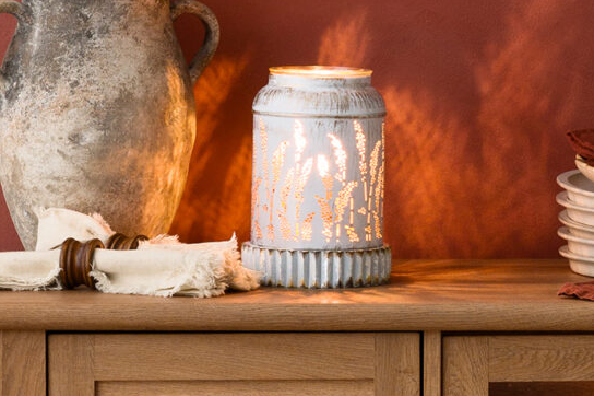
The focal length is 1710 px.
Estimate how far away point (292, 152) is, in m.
1.591
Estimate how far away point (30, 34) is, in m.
1.627
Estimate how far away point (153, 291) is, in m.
1.520
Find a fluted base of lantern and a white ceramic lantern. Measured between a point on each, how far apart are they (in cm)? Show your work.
Fluted base of lantern: at (318, 266), depth ≈ 157.9 cm
White ceramic lantern: at (319, 179), depth ≈ 158.5 cm
Difference across the image ≈ 7.9 cm
Depth difference = 158.5 - 157.9 = 0.6 cm
Straight-line distance = sqrt(difference across the image^2 + depth difference^2) = sqrt(7.9^2 + 0.6^2) = 7.9 cm
